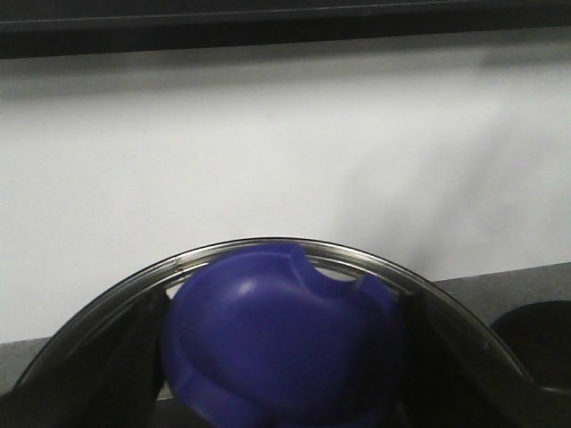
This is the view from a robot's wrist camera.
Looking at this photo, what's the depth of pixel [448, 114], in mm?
About 425 mm.

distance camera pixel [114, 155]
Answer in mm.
About 386 mm.

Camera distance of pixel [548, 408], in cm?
About 6.6 cm.

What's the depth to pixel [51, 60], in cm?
About 33.6 cm.

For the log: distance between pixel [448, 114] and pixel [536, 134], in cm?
About 10.5 cm.

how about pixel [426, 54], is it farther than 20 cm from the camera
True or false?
True.

